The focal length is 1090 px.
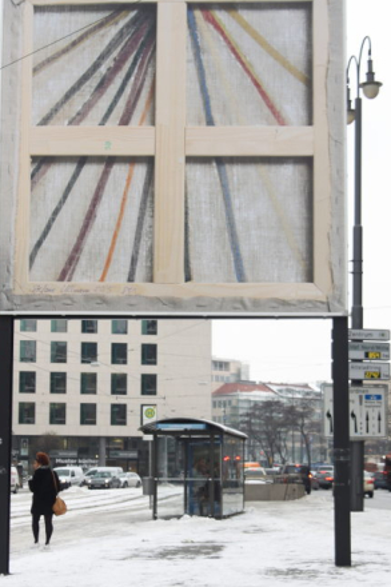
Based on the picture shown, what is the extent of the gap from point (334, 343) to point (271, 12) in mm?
4197

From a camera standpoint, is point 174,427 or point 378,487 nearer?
point 174,427

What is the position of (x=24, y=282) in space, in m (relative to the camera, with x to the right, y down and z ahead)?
(-2.06, -0.14, 13.12)

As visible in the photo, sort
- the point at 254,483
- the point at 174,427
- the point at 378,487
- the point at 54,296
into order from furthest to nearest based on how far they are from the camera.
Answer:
the point at 378,487
the point at 254,483
the point at 174,427
the point at 54,296

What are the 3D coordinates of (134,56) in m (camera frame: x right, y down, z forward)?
(-0.76, -2.94, 13.57)

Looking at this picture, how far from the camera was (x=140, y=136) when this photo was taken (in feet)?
43.7

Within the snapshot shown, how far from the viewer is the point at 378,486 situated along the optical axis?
72.7m

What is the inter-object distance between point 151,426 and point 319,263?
1134 centimetres

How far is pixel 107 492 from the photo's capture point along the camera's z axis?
194ft

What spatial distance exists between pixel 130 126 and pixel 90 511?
2320 centimetres

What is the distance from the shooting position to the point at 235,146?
1334 cm

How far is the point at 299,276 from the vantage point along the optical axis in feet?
43.4

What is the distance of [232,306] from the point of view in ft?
43.1

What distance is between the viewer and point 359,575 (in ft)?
41.7

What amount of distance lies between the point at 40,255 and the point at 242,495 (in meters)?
16.5

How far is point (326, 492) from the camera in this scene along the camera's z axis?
59466 mm

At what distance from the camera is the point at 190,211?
43.5 feet

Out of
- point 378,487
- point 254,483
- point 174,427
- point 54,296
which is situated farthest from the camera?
point 378,487

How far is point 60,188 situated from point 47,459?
4.86 metres

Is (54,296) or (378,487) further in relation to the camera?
(378,487)

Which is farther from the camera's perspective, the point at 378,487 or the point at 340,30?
the point at 378,487

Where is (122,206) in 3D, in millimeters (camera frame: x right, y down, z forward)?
(-891, -1060, 13228)

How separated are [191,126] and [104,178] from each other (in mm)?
1237
